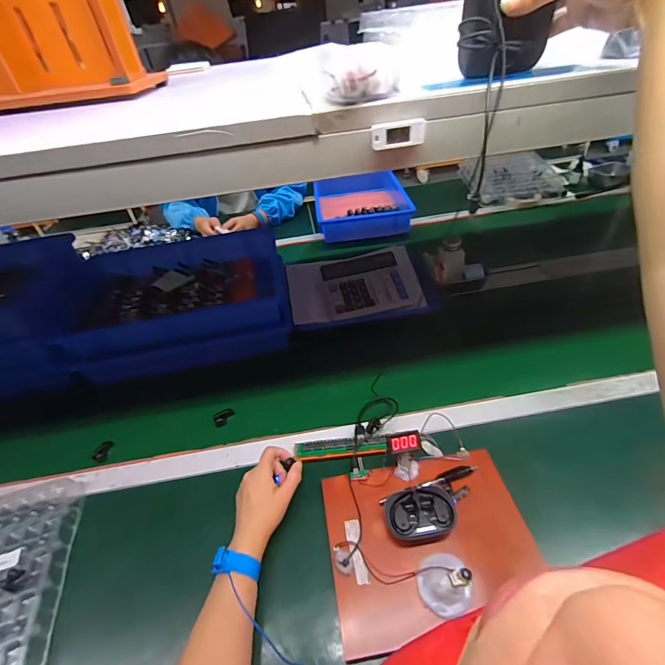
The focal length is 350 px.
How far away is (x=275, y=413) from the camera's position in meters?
0.998

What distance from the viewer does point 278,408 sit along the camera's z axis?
100.3cm

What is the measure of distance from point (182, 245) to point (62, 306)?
0.348 metres

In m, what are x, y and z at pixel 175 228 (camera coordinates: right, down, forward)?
(-0.543, -0.359, 1.226)

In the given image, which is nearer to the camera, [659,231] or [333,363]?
[659,231]

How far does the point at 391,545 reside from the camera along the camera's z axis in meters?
0.442

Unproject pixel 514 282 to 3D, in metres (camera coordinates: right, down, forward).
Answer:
(0.464, -0.129, 0.904)

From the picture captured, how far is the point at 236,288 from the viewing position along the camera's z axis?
0.792 m

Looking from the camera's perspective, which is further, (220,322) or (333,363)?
(333,363)

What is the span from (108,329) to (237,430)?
0.391m

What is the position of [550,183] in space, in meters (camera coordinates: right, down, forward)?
(0.691, -0.474, 1.125)

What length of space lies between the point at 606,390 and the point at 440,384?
484 millimetres

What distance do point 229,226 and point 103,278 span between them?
0.440 metres

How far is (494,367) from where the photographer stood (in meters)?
0.974

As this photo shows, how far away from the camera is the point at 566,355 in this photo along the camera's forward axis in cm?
84.2

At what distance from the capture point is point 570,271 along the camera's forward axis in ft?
2.737

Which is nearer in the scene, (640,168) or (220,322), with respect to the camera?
(640,168)

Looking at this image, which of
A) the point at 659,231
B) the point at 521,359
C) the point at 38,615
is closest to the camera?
the point at 659,231

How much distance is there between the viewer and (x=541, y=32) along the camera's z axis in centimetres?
33.4

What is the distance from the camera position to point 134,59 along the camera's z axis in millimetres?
499

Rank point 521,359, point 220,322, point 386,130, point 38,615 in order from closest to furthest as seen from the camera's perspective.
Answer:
point 386,130 < point 38,615 < point 220,322 < point 521,359

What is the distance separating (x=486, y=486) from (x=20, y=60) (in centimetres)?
87.7

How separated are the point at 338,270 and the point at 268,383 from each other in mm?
384
